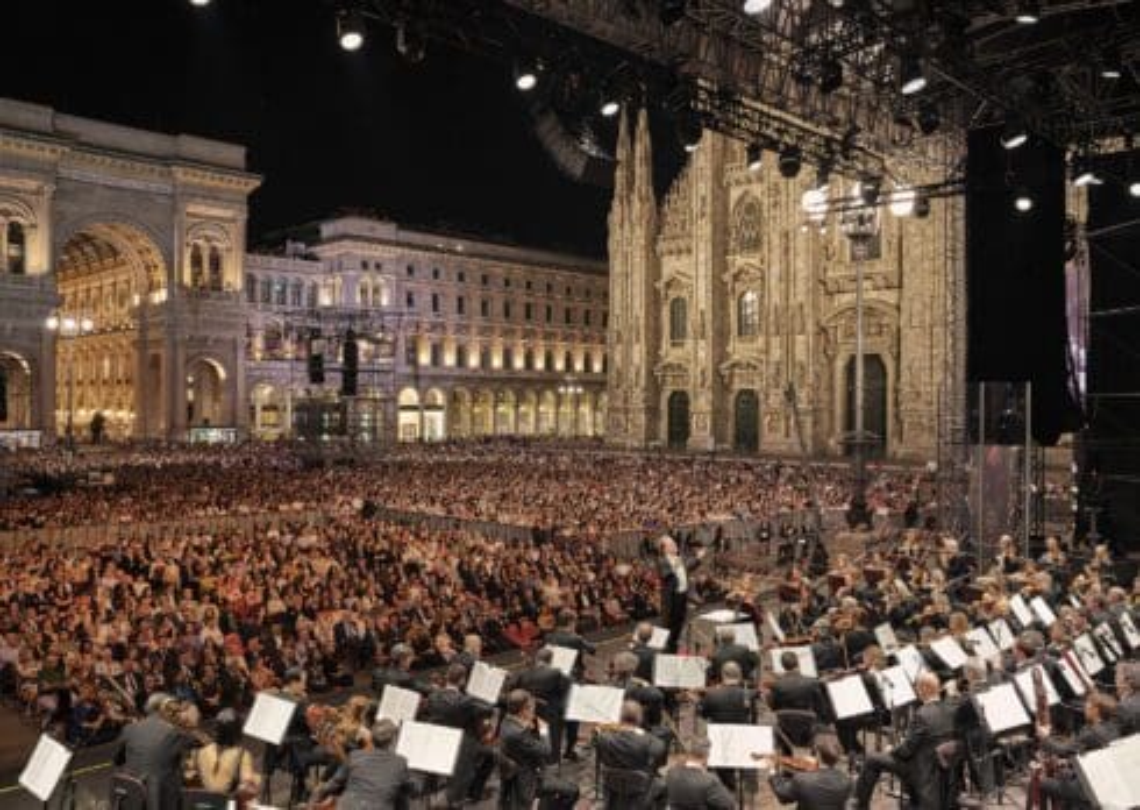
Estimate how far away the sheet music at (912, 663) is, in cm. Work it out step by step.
Endpoints: (901, 647), (919, 675)
Real size: about 32.6 cm
Apparent size = sqrt((919 - 901)^2 + (675 - 647)^2) = 33 px
Focal length: about 950 px
Depth = focal length * real size / apparent size = 950 * 32.6 / 33 = 938.5 cm
